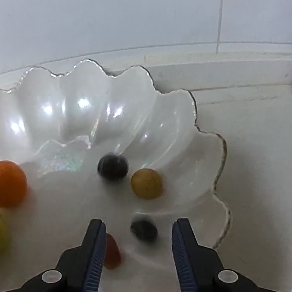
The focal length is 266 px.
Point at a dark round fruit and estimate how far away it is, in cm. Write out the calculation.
Pixel: (112, 167)
Edges: (108, 181), (117, 154)
Size in the image = √((117 − 108)² + (181 − 154)²) = 28 px
Real size ≈ 2.6 cm
Depth = focal length × real size ÷ size in the image = 266 × 2.6 ÷ 28 = 24.7 cm
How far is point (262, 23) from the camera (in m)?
0.29
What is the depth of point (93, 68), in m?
0.28
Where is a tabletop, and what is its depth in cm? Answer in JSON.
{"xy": [285, 203], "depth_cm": 22.7}
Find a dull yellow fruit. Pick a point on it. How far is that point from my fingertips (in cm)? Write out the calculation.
Where the fingertips would meet: pixel (140, 228), depth ≈ 12.9 cm
Dull yellow fruit: pixel (147, 183), depth ≈ 22.2 cm
Ahead = object depth − fingertip depth = 22.2 − 12.9 = 9.3 cm
Right of the fingertips ≈ 0.6 cm
Down from the fingertips ≈ -1.2 cm
Distance = √(ahead² + right² + down²) = √(9.3² + 0.6² + (-1.2)²) = 9.4 cm
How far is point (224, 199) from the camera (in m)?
0.24
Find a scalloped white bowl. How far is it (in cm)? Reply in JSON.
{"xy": [66, 99], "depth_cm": 28.3}
